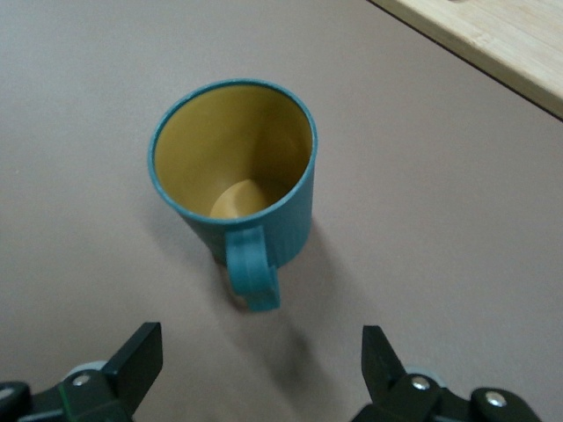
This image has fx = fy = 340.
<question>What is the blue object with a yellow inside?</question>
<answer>A mug</answer>
<question>Note to self: check how much farther point (319, 54) is from the camera than the cup at pixel (237, 185). A rough figure will do.</question>
<answer>2 inches.</answer>
<question>What's the z-distance of point (493, 195) from the camera? A rough figure will do.</question>
<answer>10 inches.</answer>
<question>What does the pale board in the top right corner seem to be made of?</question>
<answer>Wood</answer>
<question>Relative to the camera, is point (310, 375) farther off than point (368, 218)?</question>
<answer>No.</answer>
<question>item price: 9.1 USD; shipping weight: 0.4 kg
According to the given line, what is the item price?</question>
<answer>The item price is 9.1 USD.</answer>
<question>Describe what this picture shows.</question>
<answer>A blue mug with a yellow interior sits on a plain greyish surface between two black gripper fingers, with a pale wooden board in the top right corner.</answer>
